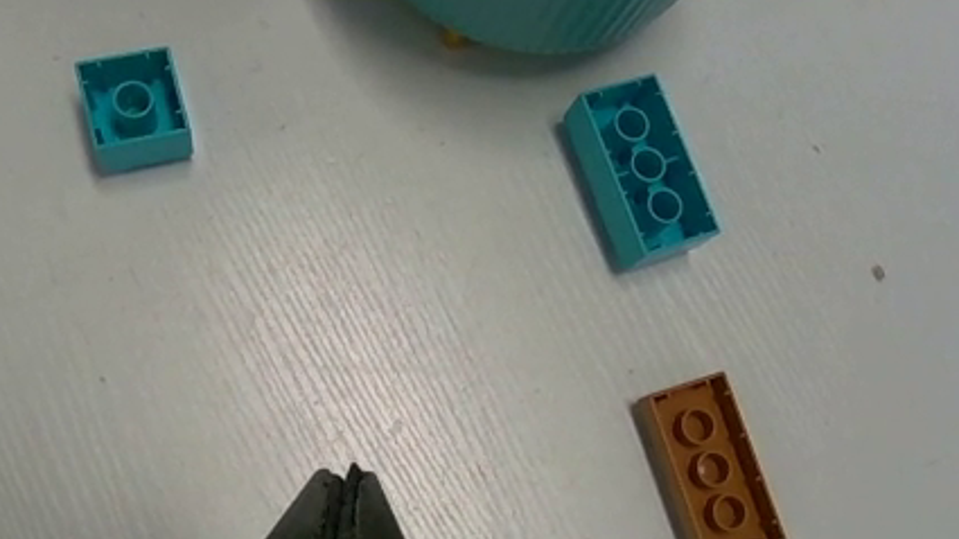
**Question:** Starting at the middle of the photo, does the path to the small teal lego located at x=644, y=183 head away from or towards the left border?
**Answer:** away from

**Question:** If a hook dragged the small teal lego located at x=644, y=183 horizontally until it reached the nearer side edge of the picture, would it move right or left?
**Answer:** right

**Question:** Which direction, right or left, in the camera's frame, would you tell someone to slide the gripper so it sits level with the orange brick located at x=705, y=454 side to side?
**Answer:** right

